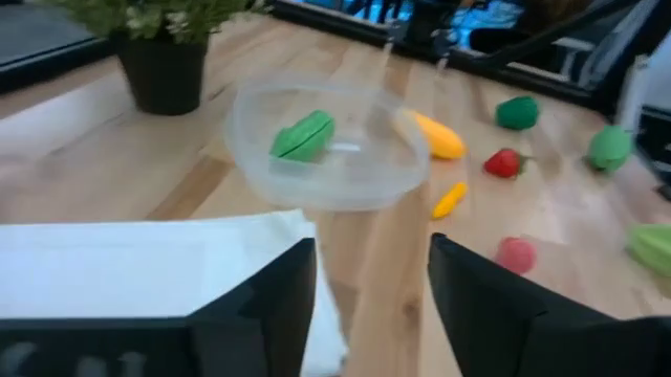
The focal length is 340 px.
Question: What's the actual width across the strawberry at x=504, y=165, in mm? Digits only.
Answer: 35

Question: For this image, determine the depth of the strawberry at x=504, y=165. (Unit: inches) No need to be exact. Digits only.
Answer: 15

